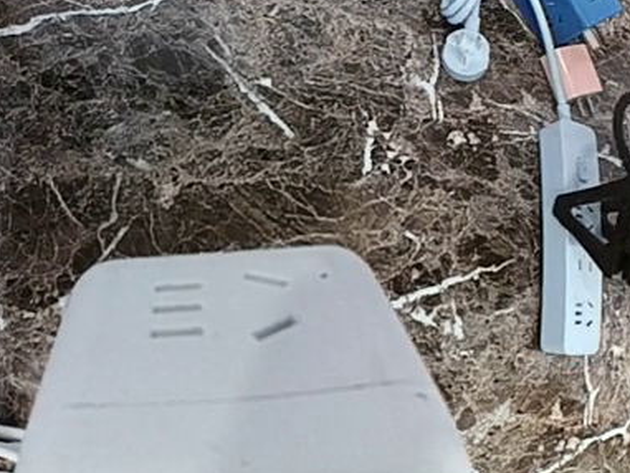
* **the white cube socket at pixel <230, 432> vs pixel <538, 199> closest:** The white cube socket at pixel <230, 432>.
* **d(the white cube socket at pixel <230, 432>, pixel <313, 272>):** 4 cm.
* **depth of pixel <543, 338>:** 40 cm.
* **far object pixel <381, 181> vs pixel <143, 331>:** Pixel <381, 181>.
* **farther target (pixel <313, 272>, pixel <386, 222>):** Pixel <386, 222>.
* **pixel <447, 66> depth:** 41 cm.
